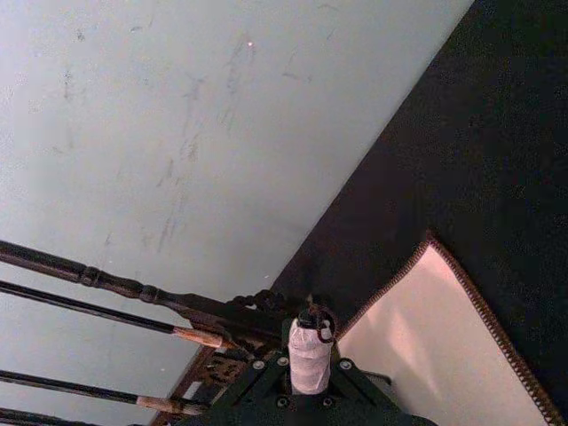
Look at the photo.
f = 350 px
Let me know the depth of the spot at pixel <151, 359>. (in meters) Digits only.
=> 0.595
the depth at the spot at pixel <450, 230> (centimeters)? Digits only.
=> 23.2
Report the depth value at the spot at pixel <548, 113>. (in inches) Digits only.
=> 7.7
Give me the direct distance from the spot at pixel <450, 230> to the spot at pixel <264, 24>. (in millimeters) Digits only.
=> 224
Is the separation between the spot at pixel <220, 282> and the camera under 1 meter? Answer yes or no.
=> Yes
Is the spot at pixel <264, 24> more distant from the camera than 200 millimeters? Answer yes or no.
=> Yes
